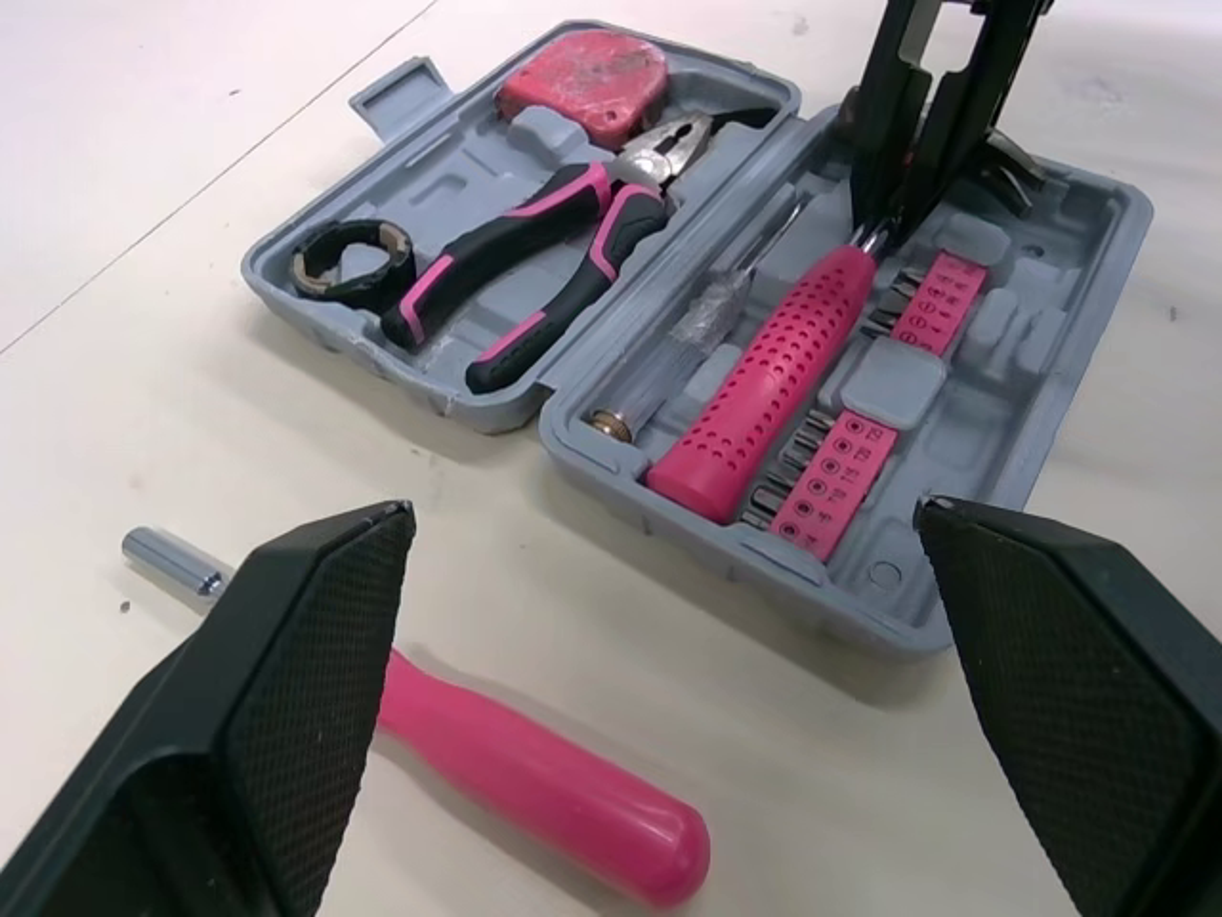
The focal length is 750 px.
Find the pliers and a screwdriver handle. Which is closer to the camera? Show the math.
Pliers: pixel (617, 191), depth: about 27.6 cm
Screwdriver handle: pixel (707, 472), depth: about 19.3 cm
Comparison: 19.3 < 27.6
Closer to the camera: screwdriver handle
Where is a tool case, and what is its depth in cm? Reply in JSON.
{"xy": [978, 419], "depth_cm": 22.1}
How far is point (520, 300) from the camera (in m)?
0.254
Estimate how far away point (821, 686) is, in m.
0.183
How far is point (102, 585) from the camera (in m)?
0.213
